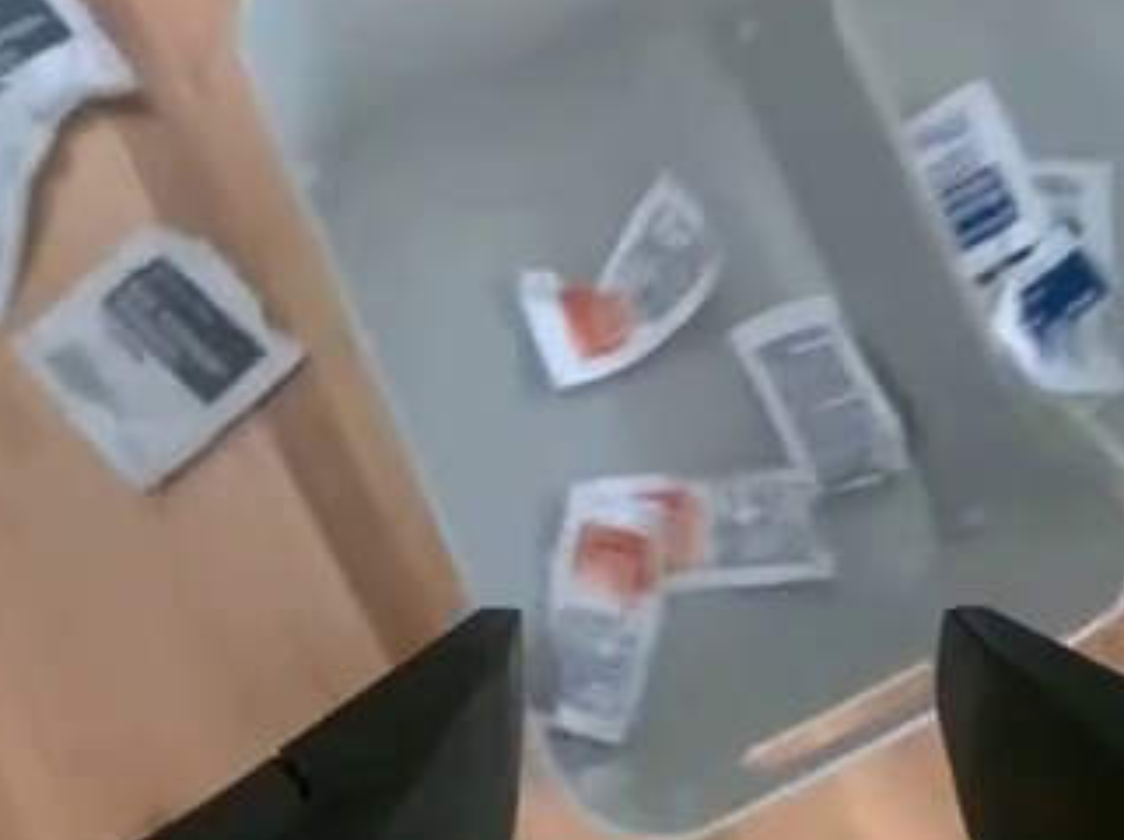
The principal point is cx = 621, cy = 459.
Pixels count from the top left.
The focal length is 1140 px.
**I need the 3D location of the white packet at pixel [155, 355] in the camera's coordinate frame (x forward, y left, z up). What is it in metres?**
(0.278, 0.119, 0.024)

